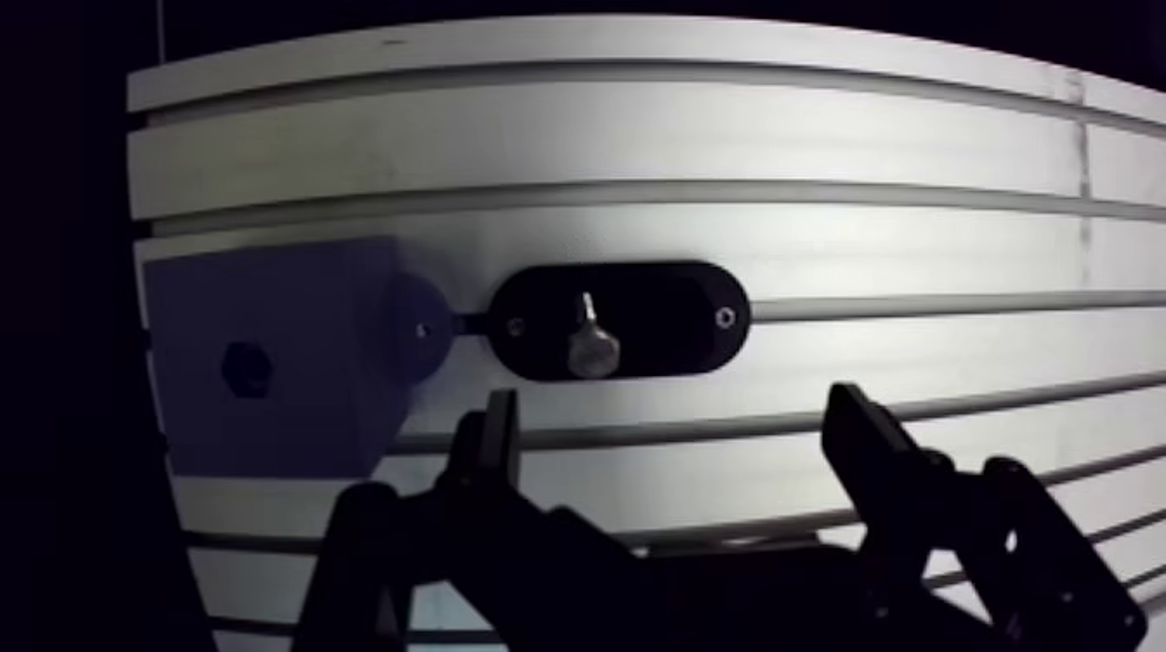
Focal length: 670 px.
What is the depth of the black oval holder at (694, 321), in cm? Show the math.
Real size ≈ 10.5 cm
Edges: (483, 325), (750, 317)
Apparent size = √((750 − 483)² + (325 − 317)²) = 267 px
Depth = focal length × real size / apparent size = 670 × 10.5 / 267 = 26.3 cm
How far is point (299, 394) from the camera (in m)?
0.198
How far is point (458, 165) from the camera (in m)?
0.255
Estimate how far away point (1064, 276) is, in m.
0.270
